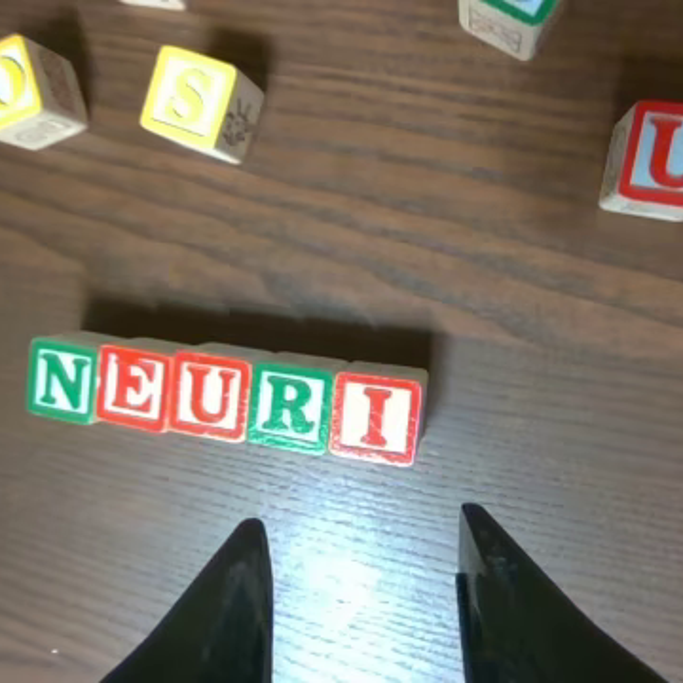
(1) Which half of a mirrored copy of this photo contains the yellow cube at pixel (202, 112), right or left?
Solution: Right.
(2) If a level laser beam moves upward across the image from its bottom, which of the yellow cube at pixel (202, 112) or the red-edged cube at pixel (378, 389) does it cross first?
Solution: The red-edged cube.
(3) If the image is split into two equal columns numbered 0 and 1 from the right, which holds the yellow cube at pixel (202, 112), column 0 or column 1?
Solution: Column 1.
(4) Approaching the block at pixel (19, 78) to sweep it apart from the red-edged cube at pixel (378, 389): come at it from the left or right, in camera terms?
Solution: Right.
(5) Which direction, right or left, must x grow across the image so that the block at pixel (19, 78) gets a larger x than the red-edged cube at pixel (378, 389)?
Solution: Left.
